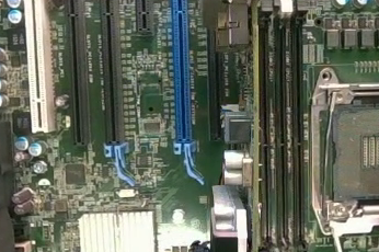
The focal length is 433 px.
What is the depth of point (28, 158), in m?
0.256
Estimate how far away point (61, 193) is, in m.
0.265
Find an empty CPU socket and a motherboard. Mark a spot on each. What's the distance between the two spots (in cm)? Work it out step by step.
Empty CPU socket: at (377, 151), depth ≈ 26.8 cm
Motherboard: at (134, 191), depth ≈ 26.5 cm
Gap across the image ≈ 15.3 cm
Depth gap = 26.8 - 26.5 = 0.3 cm
Total distance = sqrt(gap across the image^2 + depth gap^2) = sqrt(15.3^2 + 0.3^2) = 15.3 cm
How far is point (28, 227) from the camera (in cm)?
26.5
